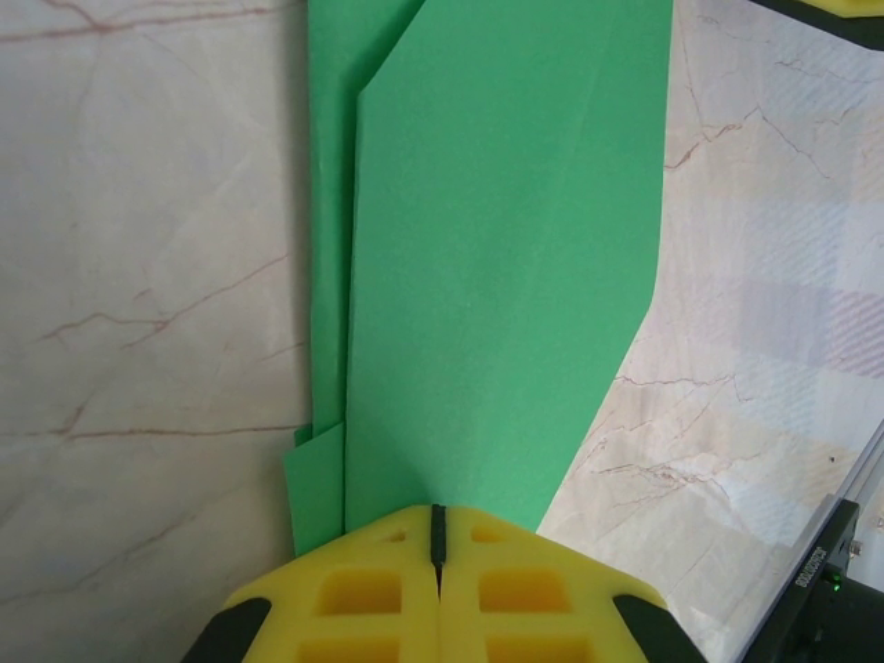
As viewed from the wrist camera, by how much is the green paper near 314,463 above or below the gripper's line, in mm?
up: 23 mm
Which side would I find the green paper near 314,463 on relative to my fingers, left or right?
left
